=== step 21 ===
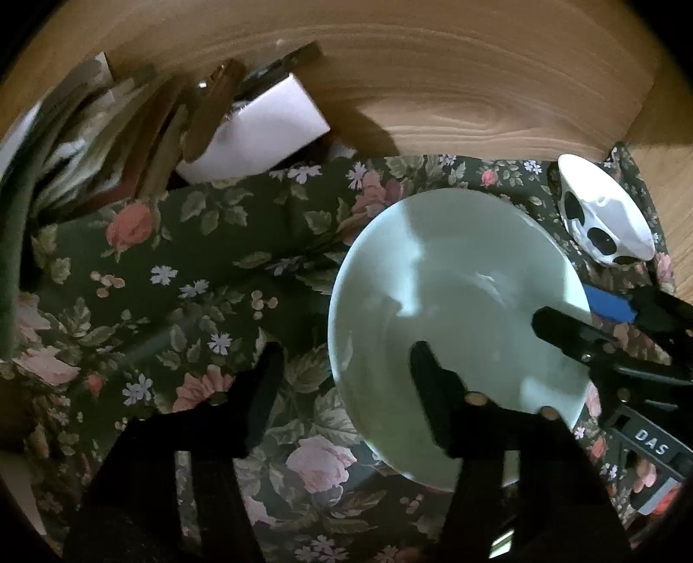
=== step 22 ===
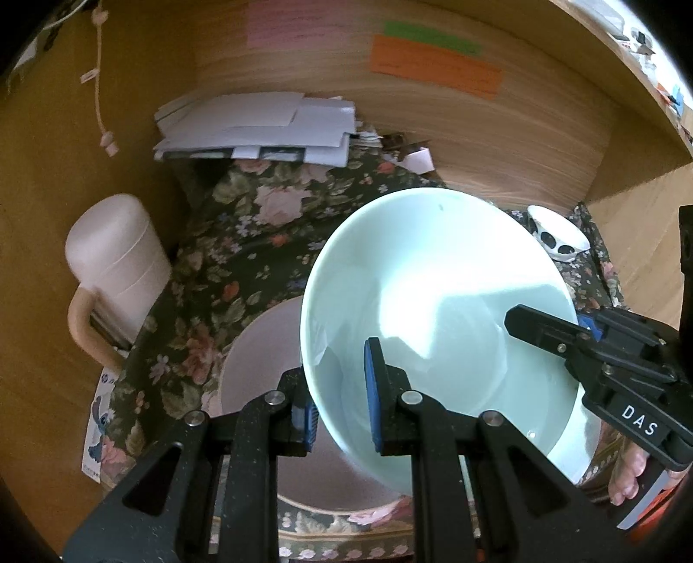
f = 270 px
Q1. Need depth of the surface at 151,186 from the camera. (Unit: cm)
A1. about 22.9 cm

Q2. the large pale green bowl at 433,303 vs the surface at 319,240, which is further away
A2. the surface at 319,240

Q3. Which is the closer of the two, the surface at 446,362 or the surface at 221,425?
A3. the surface at 221,425

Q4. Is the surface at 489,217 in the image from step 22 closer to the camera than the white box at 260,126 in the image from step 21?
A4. no

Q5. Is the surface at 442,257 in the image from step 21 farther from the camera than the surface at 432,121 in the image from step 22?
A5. no

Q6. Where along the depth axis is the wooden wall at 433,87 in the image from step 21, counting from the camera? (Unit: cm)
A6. about 15.4 cm

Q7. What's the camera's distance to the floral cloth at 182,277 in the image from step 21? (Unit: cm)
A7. about 9.6 cm

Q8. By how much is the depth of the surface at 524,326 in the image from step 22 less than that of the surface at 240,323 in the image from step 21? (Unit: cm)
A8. 3.0 cm

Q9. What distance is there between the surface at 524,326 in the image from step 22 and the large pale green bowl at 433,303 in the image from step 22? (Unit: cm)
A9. about 5.5 cm

